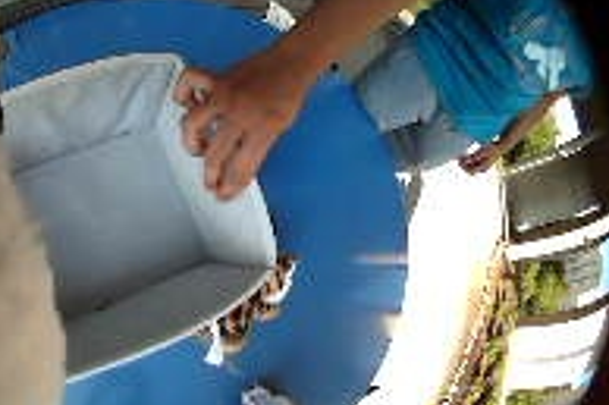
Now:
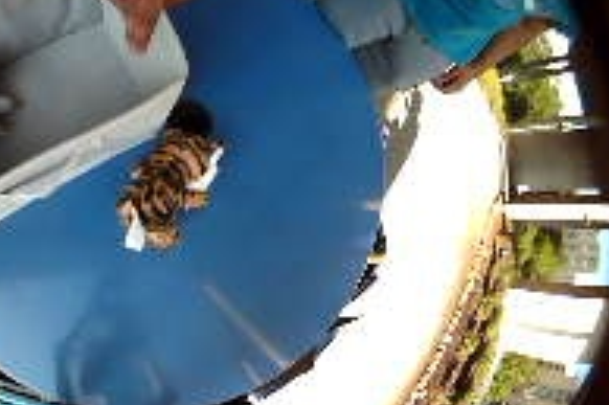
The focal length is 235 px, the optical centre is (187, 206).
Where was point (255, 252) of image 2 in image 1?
[305, 346]
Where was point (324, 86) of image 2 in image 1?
[363, 176]
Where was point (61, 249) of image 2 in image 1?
hidden
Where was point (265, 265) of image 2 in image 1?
[312, 357]
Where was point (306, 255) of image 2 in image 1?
[346, 343]
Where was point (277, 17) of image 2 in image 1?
[322, 108]
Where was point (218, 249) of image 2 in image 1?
[273, 348]
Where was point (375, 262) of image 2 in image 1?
[389, 326]
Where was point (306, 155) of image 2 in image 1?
[349, 248]
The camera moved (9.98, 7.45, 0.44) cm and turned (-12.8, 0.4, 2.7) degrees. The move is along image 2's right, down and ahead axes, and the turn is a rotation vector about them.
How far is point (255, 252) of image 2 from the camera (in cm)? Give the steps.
Same point in image 1: (305, 346)
Lens distortion: too large to triangulate
Depth by eye ≈ 40.0 cm
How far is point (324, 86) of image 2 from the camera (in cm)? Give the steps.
Same point in image 1: (363, 176)
Lens distortion: too large to triangulate
Depth by eye ≈ 44.2 cm
